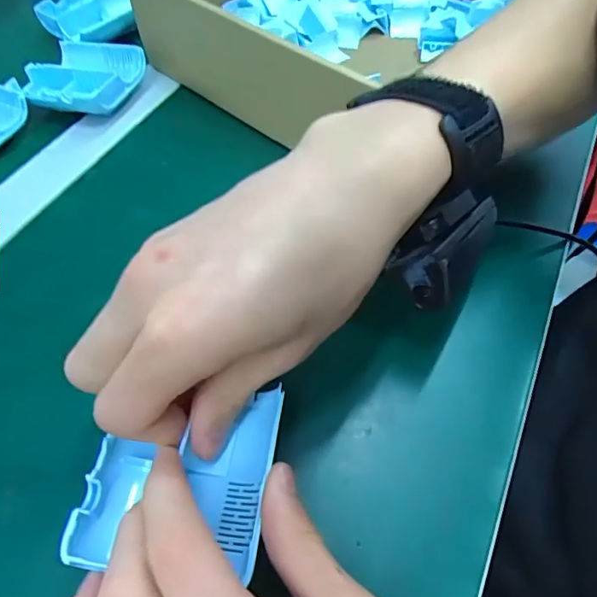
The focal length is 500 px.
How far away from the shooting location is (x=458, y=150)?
0.194 metres

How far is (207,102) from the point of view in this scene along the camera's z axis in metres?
0.378

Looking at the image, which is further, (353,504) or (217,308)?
(353,504)

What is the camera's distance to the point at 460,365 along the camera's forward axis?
0.260 meters

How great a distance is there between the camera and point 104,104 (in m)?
0.345

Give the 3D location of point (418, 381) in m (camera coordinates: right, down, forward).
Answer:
(0.060, 0.041, 0.250)

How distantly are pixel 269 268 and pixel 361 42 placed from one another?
33.6cm

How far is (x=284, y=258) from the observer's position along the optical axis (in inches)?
6.39

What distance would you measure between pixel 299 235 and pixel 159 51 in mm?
290

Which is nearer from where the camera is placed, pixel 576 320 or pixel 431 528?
pixel 431 528

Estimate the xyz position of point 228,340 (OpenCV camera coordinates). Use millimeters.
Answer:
(-22, 13, 162)

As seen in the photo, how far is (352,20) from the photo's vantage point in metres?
0.418

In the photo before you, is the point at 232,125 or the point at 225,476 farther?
the point at 232,125

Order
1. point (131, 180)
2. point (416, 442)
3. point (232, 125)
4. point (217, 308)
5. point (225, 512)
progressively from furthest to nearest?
point (232, 125)
point (131, 180)
point (416, 442)
point (225, 512)
point (217, 308)

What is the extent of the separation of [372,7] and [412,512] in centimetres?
39.3

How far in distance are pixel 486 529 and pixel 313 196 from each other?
0.514ft

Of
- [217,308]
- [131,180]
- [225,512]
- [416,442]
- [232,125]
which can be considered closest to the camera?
[217,308]

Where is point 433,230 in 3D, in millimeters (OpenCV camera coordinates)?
(60, -30, 223)

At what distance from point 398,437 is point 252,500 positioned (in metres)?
0.075

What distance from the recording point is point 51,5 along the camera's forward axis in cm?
42.6

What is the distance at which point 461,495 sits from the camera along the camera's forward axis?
0.725 ft

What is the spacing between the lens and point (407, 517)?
0.216m

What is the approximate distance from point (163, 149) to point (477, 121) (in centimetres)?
22.5
